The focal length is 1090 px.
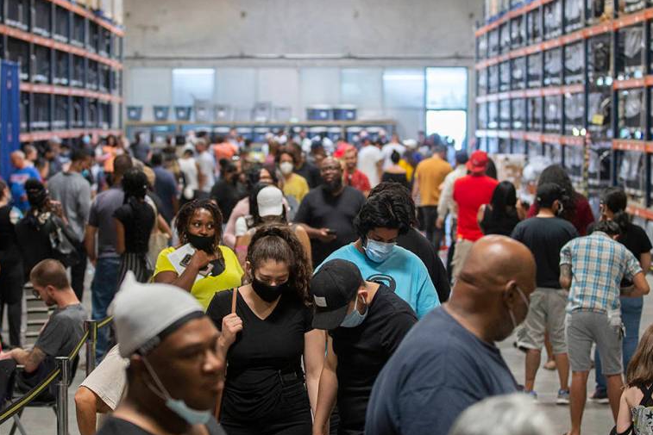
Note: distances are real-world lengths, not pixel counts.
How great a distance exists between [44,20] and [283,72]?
45.2 feet

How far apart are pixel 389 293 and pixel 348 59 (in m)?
30.0

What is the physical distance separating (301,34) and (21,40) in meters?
15.5

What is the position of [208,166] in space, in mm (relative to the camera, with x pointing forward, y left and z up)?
(19307, 2090, 900)

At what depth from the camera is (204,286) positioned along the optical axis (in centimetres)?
599

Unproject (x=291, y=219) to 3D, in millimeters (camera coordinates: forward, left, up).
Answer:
(10443, 338, -16)

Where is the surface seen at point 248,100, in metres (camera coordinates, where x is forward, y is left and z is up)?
(33.86, 2.41, 3.64)

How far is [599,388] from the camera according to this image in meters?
8.74

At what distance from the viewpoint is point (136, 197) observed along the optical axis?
360 inches

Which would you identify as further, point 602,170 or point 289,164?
point 602,170

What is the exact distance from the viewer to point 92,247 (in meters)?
9.80

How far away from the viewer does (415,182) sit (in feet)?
52.0

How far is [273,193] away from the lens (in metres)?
7.62

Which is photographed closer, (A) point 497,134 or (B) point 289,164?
(B) point 289,164

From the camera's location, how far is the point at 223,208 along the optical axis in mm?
11312

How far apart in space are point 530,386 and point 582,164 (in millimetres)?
9866

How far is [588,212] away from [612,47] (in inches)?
299

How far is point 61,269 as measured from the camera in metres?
7.06

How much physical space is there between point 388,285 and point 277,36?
29.6 metres

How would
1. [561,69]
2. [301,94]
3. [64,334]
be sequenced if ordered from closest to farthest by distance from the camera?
[64,334], [561,69], [301,94]

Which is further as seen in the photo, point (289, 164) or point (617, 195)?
point (289, 164)

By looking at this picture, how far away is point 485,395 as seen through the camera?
276 centimetres

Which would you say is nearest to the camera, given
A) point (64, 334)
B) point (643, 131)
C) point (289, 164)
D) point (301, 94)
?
point (64, 334)
